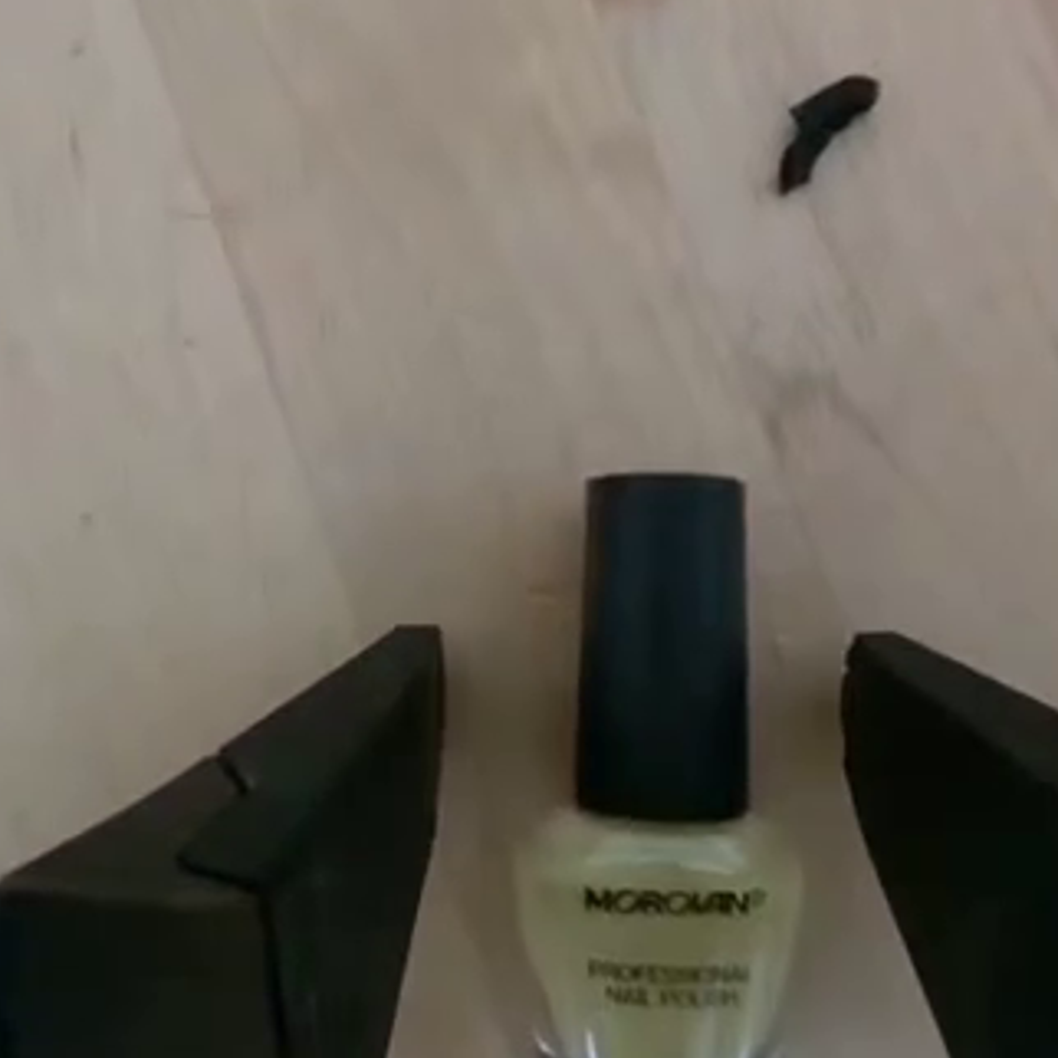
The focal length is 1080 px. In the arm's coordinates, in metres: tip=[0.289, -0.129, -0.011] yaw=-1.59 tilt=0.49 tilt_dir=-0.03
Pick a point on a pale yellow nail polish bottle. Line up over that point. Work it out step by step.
Pale yellow nail polish bottle: at (632, 819)
Going straight down, the gripper lands at: (630, 667)
Gap right in the picture ≈ -0.002 m
Gap up in the picture ≈ -0.011 m
Picture right, in the arm's axes = (cos(yaw), sin(yaw)) = (cos(-1.59), sin(-1.59)) = (-0.019, -1.000)
Picture up, in the arm's axes = (-sin(yaw), cos(yaw)) = (1.000, -0.019)
Move = gap right × picture right + gap up × picture up = -0.002 × (-0.019, -1.000) + (-0.011) × (1.000, -0.019) = (-0.011, 0.002) m
Target = tip + move = (0.289, -0.129) + (-0.011, 0.002) = (0.278, -0.127) m
Length of the move = √((-0.011)² + 0.002²) = 0.011 m
Lined up already (within 0.02 m)? 0.011 < 0.02, so yes
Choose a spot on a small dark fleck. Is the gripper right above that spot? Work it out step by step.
Small dark fleck: at (823, 129)
Going straight down, the gripper lands at: (630, 667)
Gap right in the picture ≈ 0.017 m
Gap up in the picture ≈ 0.051 m
Picture right, in the arm's axes = (cos(yaw), sin(yaw)) = (cos(-1.59), sin(-1.59)) = (-0.019, -1.000)
Picture up, in the arm's axes = (-sin(yaw), cos(yaw)) = (1.000, -0.019)
Move = gap right × picture right + gap up × picture up = 0.017 × (-0.019, -1.000) + 0.051 × (1.000, -0.019) = (0.051, -0.018) m
Target = tip + move = (0.289, -0.129) + (0.051, -0.018) = (0.340, -0.147) m
Length of the move = √(0.051² + (-0.018)²) = 0.054 m
Lined up (within 0.02 m)? 0.054 ≥ 0.02, so no
